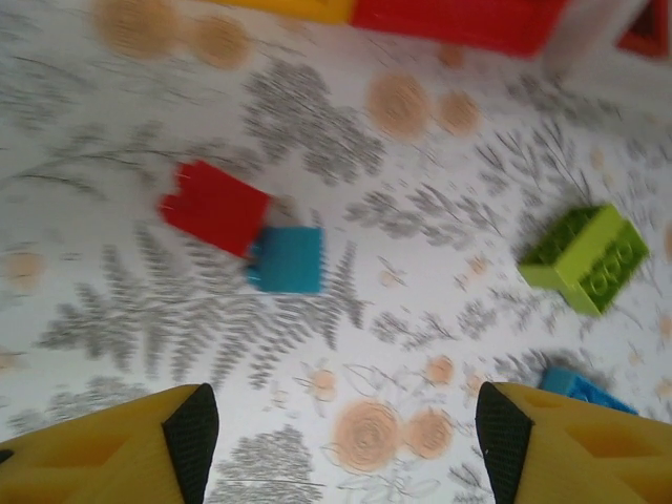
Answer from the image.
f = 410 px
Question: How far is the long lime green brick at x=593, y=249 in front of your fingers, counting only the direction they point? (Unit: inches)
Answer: 6.2 inches

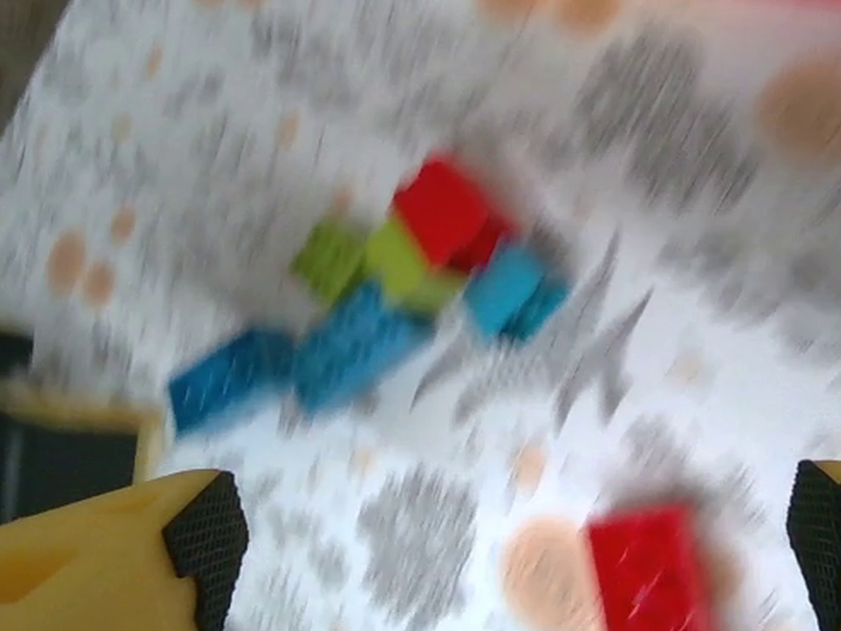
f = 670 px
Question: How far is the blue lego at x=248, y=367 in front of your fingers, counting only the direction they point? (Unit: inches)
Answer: 7.1 inches

